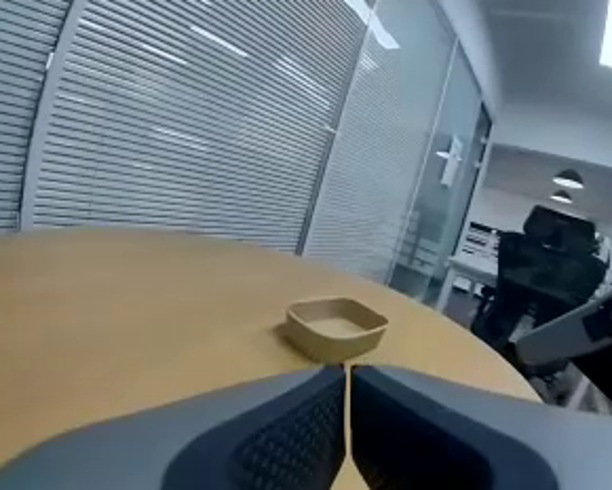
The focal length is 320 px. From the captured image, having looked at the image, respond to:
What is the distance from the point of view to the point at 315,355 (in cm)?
45.2

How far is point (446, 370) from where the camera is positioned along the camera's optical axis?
0.497 metres

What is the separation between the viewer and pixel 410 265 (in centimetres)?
296.7

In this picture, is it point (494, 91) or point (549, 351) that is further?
point (494, 91)

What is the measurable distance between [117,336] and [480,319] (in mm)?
1810

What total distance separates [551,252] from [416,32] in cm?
162.5

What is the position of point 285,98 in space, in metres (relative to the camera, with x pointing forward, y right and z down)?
(1.240, -0.093, -0.603)

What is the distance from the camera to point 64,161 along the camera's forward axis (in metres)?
0.755

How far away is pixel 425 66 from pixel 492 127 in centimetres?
283.6

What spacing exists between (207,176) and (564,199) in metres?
5.203

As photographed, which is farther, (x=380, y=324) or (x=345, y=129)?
(x=345, y=129)

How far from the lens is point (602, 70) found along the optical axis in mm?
2373

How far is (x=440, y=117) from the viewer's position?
2.455 meters

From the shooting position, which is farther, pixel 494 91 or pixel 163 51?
pixel 494 91

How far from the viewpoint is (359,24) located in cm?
138.6

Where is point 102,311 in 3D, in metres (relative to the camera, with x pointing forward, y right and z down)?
(0.427, -0.293, 0.097)

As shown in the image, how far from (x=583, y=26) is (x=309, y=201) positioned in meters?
3.282

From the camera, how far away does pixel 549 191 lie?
3.966 meters

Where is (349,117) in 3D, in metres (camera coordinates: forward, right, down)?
(1.562, 0.215, -0.664)

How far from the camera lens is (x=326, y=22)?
1228 millimetres

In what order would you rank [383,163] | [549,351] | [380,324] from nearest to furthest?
1. [549,351]
2. [380,324]
3. [383,163]

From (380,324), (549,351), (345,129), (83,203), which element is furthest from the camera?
(345,129)

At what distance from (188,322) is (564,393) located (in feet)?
8.382
